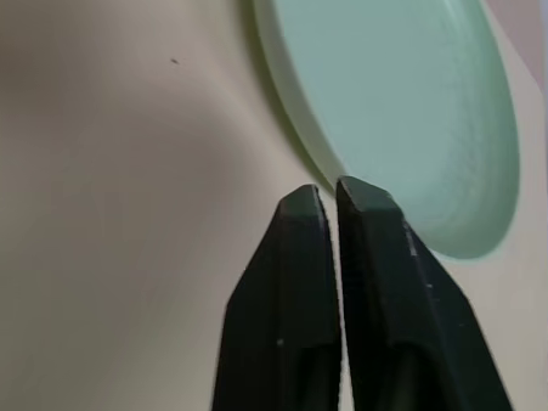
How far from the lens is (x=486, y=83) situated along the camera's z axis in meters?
0.256

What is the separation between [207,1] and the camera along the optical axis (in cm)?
15.6

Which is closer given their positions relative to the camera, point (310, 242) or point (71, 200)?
point (310, 242)

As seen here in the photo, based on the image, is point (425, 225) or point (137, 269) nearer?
point (137, 269)

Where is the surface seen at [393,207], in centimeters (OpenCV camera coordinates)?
(2.0, 0.0, 7.9)

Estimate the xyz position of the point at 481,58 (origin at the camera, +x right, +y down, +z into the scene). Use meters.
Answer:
(0.114, -0.081, 0.257)

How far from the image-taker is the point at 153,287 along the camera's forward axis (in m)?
0.118

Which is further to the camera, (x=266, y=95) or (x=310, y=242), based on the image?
(x=266, y=95)

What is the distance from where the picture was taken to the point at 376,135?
200mm

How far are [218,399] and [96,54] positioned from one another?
10.1cm

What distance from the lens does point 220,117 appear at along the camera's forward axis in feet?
0.498

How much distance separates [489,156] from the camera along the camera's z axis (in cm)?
24.9

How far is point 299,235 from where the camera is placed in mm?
75

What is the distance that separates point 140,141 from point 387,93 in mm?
122

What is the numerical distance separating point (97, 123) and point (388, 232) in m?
0.083

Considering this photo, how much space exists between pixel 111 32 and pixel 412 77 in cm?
14.8

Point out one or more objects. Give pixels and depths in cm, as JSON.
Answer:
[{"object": "green plate", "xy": [394, 63], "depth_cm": 21.8}]

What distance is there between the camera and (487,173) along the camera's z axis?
9.59 inches
